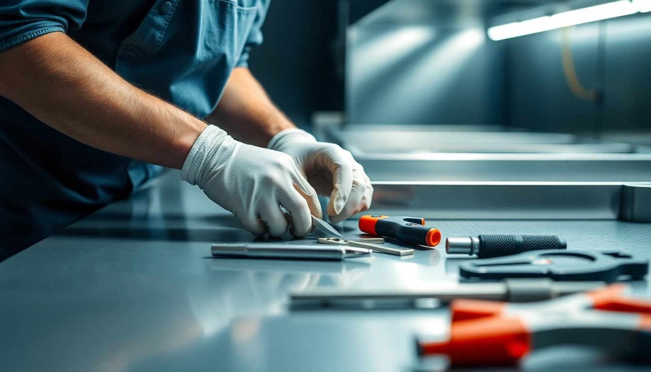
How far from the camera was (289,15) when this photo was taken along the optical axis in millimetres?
3477

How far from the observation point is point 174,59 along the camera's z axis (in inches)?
47.3

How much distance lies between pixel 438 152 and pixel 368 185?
89cm

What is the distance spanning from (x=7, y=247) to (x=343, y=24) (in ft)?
6.20

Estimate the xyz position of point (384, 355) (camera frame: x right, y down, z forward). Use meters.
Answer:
(0.05, 0.15, 0.46)

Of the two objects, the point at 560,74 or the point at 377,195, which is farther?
the point at 560,74

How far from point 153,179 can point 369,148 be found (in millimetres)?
804

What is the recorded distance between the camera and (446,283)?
0.65 metres

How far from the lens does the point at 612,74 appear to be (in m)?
1.84

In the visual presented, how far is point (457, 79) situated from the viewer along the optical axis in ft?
9.28

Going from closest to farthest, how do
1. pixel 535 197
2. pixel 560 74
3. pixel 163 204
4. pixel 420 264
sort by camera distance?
pixel 420 264 → pixel 535 197 → pixel 163 204 → pixel 560 74

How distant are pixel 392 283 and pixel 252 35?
117 cm

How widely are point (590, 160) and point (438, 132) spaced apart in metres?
1.21

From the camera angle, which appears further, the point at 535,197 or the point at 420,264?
the point at 535,197

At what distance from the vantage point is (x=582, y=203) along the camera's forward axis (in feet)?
3.45

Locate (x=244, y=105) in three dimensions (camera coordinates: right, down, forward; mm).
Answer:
(-233, -233, 1549)

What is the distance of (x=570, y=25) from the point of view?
6.95ft

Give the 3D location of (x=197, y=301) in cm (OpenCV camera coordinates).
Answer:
(-14, 13, 59)

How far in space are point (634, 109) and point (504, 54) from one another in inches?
47.8

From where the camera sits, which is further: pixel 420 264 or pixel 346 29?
pixel 346 29

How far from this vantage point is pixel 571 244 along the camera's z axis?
0.83 meters

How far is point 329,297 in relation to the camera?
547mm

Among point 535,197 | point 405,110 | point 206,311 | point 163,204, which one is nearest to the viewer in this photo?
point 206,311
